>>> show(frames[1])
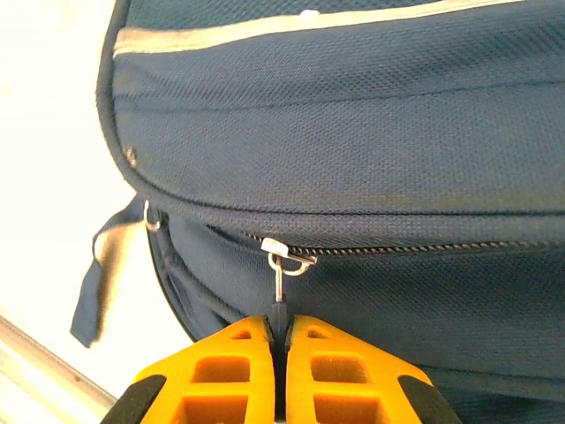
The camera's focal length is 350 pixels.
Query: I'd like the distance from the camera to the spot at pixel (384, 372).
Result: 0.064 m.
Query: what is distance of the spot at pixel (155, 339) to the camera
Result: 0.216 m.
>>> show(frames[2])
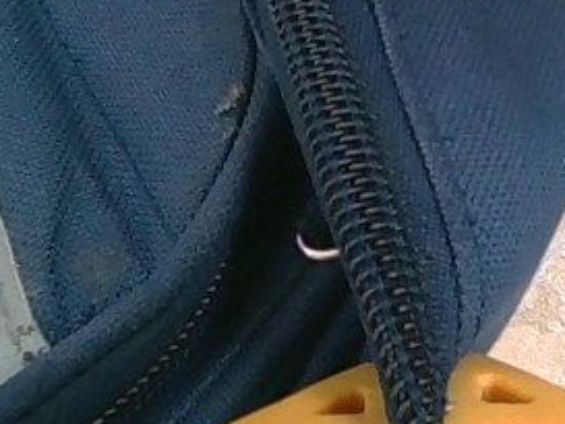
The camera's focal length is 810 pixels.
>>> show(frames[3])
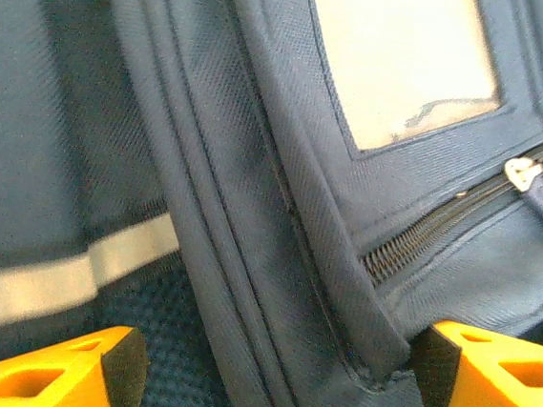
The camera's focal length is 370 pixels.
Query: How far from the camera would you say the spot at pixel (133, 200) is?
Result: 0.099 m.
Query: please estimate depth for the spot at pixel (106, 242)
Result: 0.097 m.
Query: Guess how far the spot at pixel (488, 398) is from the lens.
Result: 0.063 m.
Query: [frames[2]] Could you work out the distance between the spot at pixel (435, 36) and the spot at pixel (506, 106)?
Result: 0.011 m.
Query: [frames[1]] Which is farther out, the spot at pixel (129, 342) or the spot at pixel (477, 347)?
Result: The spot at pixel (129, 342).
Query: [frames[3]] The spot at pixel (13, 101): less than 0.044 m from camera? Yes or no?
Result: No.
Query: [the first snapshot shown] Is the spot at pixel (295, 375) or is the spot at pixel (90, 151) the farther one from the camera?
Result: The spot at pixel (90, 151).
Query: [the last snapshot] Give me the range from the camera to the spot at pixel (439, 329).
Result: 0.082 m.
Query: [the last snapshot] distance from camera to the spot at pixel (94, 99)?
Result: 0.097 m.
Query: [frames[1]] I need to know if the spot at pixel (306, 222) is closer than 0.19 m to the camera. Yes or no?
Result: Yes.
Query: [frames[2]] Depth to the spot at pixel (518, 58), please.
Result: 0.092 m.
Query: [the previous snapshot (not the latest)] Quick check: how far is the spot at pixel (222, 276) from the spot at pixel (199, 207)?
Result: 0.009 m.
